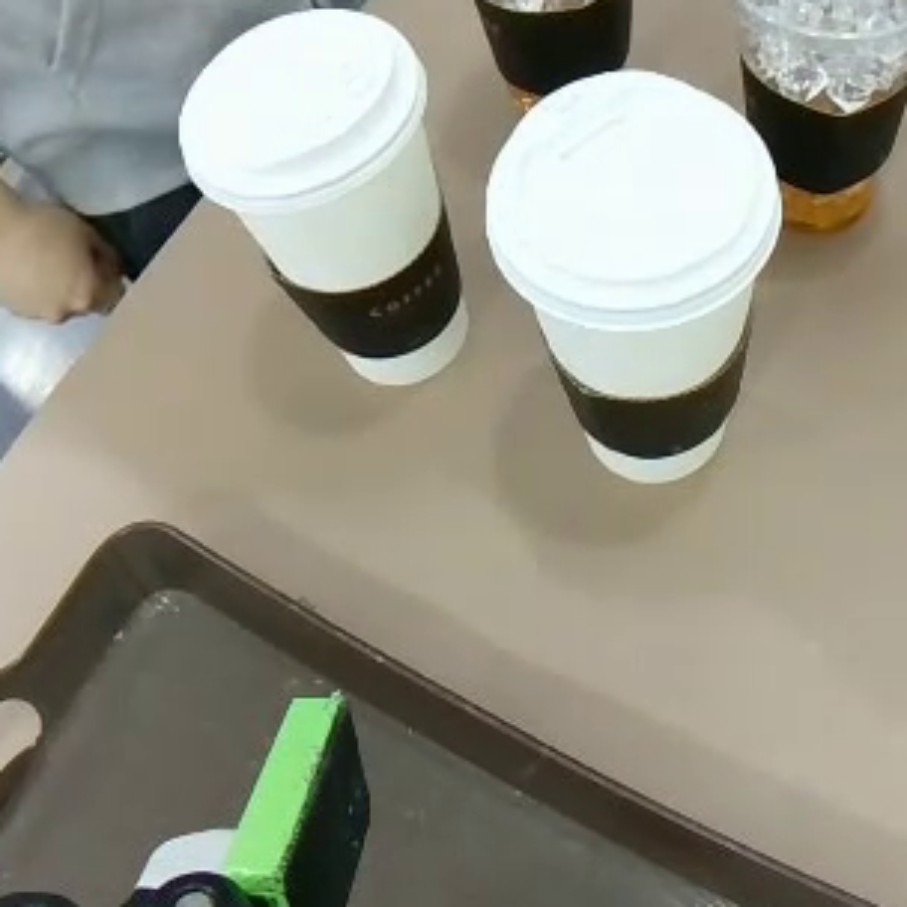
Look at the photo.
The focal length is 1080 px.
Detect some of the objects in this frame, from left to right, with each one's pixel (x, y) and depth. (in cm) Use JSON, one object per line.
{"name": "white paper coffee cup", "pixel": [308, 126], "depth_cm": 35.0}
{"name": "white paper coffee cup", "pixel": [636, 213], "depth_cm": 30.9}

